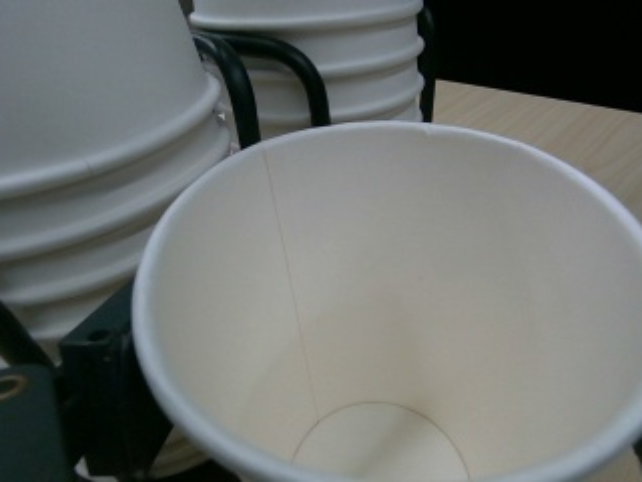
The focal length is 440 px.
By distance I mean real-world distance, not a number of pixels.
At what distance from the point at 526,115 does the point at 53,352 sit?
0.399 m

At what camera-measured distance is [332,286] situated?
11.3cm

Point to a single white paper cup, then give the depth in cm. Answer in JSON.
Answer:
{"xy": [404, 302], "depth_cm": 11.7}

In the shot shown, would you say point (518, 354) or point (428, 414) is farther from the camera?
point (428, 414)

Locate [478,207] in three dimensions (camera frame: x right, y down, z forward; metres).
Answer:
(0.034, -0.007, 0.093)

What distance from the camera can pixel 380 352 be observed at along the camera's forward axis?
132 millimetres

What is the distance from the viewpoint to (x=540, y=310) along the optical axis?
0.280ft

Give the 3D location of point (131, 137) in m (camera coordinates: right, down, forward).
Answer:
(-0.039, -0.021, 0.092)

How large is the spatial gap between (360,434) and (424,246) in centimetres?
7.4

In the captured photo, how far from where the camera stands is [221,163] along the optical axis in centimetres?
8.7

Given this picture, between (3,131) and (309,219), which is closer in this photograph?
(3,131)

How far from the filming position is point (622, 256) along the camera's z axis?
0.220ft

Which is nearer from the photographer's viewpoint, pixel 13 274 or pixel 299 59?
pixel 13 274

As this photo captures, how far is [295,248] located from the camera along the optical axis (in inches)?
4.04

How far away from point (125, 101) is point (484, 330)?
93mm

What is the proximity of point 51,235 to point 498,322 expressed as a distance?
9.6 cm

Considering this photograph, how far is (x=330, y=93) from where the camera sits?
5.68 inches

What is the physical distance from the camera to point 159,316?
0.221ft
